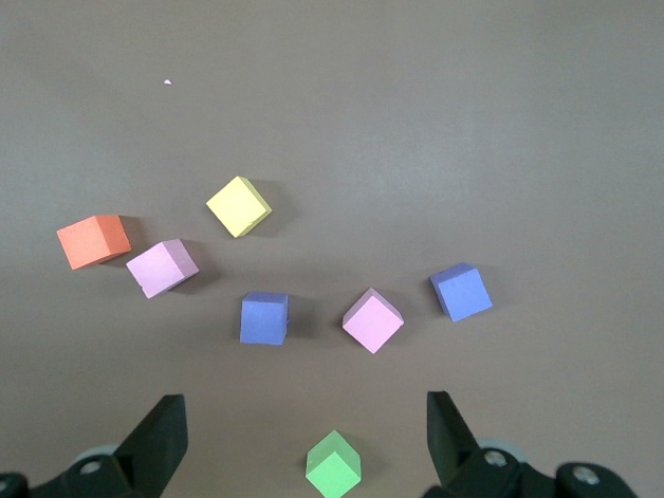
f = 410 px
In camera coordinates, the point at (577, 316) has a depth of 616 millimeters.
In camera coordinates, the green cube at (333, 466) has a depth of 591 millimeters.
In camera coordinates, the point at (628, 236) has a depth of 599 millimeters.
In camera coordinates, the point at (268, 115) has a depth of 606 millimeters.
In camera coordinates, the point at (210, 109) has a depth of 609 millimeters.
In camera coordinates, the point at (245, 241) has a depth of 628 millimeters.
